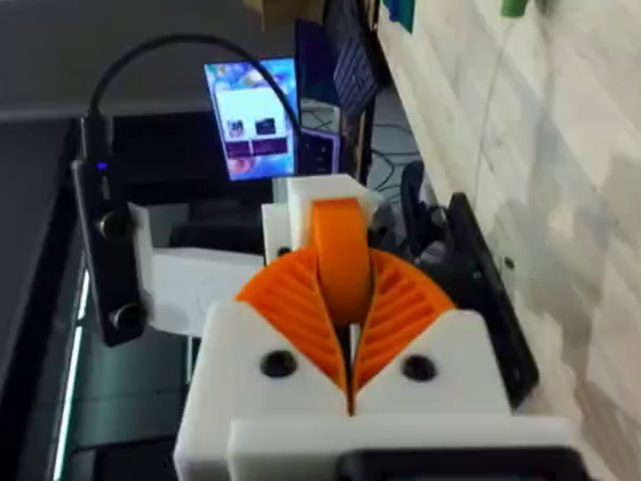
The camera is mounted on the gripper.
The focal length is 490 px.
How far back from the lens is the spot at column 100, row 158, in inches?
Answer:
12.3 inches
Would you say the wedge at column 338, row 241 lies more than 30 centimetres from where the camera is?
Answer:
no
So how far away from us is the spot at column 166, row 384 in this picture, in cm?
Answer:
293.6 centimetres
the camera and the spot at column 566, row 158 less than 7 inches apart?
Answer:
no
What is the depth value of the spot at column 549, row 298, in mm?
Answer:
348 millimetres
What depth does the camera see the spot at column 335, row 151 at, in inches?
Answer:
81.6 inches
